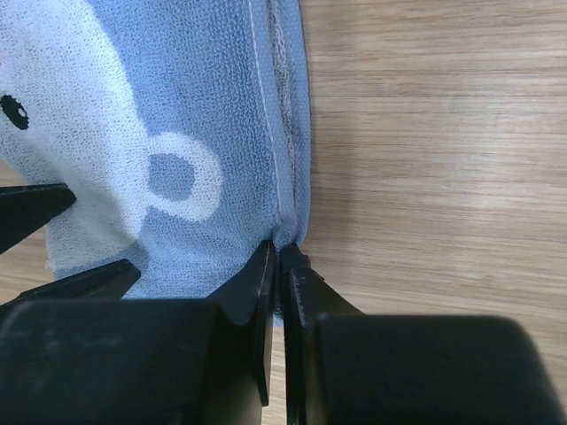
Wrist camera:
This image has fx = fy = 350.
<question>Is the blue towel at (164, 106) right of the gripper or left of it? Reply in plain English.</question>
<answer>The blue towel at (164, 106) lies to the gripper's left.</answer>
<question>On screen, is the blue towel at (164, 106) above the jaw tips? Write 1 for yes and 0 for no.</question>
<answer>1.</answer>
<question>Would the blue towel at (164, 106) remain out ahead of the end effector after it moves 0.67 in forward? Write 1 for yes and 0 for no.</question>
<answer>1</answer>
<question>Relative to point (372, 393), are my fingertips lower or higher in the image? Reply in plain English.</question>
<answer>In the image, the fingertips appear higher than point (372, 393).</answer>
